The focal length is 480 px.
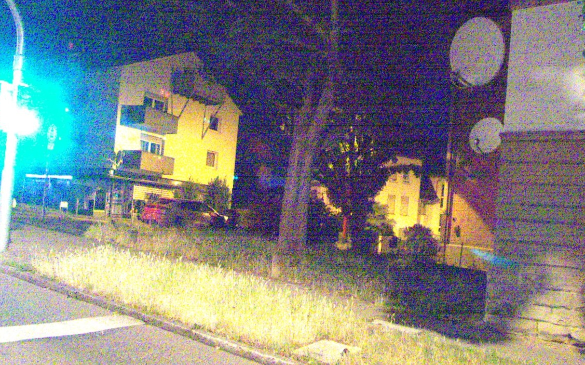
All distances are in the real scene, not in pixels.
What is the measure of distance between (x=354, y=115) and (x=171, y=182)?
2328 centimetres

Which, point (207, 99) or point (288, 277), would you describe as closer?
point (288, 277)

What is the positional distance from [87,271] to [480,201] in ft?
55.2

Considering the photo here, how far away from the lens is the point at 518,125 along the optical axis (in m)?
7.13

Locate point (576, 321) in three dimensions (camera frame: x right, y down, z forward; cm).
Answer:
(395, 187, 625)

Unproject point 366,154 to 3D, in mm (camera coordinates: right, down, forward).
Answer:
(3684, -1329, 23336)

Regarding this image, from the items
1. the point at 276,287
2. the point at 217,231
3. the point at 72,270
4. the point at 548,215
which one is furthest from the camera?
the point at 217,231

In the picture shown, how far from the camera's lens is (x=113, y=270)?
743 cm

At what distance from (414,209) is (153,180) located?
22.0 metres

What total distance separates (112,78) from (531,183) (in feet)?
95.0

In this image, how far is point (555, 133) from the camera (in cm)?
674

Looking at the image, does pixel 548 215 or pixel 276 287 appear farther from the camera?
pixel 276 287

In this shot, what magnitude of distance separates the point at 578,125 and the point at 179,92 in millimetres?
29800

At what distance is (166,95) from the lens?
33.4 metres

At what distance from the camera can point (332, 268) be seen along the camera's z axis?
11.1 metres

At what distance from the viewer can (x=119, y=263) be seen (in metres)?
7.94

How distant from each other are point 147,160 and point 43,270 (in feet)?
77.3

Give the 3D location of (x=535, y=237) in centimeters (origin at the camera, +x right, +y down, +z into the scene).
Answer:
(358, 78, 676)

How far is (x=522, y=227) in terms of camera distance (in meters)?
6.88

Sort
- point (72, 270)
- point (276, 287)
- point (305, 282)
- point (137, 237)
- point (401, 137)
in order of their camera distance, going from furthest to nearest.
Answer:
1. point (401, 137)
2. point (137, 237)
3. point (305, 282)
4. point (276, 287)
5. point (72, 270)

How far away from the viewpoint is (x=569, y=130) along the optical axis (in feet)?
22.0

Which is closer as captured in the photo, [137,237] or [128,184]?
[137,237]

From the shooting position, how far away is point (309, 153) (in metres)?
12.1
